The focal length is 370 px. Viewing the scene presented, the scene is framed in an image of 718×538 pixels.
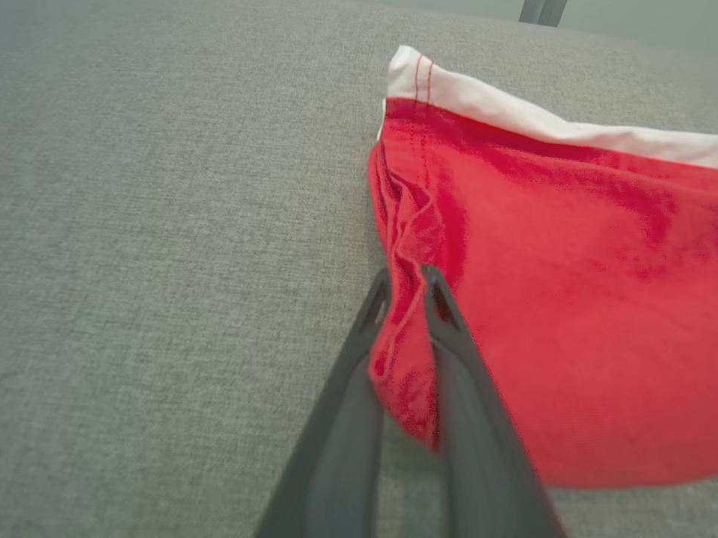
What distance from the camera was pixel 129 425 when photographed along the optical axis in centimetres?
10.4

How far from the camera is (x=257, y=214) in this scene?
13.9cm

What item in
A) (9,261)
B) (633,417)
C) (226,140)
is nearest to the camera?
(633,417)

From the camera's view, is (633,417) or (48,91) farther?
(48,91)

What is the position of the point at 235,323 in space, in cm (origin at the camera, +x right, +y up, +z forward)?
(-3.7, -1.7, 11.7)

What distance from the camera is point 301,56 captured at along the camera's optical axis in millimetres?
203

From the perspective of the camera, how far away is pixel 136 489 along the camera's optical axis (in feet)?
0.32

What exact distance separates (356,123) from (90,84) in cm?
13.5

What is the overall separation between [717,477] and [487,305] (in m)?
0.08

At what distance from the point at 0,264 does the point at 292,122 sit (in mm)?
118

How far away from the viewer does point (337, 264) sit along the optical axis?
0.13m

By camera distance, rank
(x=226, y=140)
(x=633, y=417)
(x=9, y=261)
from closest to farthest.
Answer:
(x=633, y=417), (x=9, y=261), (x=226, y=140)

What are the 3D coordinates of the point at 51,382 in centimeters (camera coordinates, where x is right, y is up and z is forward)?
(-8.6, -3.2, 10.9)

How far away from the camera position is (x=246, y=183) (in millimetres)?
148

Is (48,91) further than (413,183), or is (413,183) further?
(48,91)

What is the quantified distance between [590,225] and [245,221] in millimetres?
130

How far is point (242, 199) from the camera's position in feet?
0.47

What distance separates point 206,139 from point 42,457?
0.402ft

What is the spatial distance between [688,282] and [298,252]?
0.463ft

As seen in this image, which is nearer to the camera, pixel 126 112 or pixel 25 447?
pixel 25 447

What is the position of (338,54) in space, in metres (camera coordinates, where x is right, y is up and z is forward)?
(-0.011, 0.122, 0.205)

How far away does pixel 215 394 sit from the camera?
0.11m

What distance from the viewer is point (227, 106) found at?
176mm
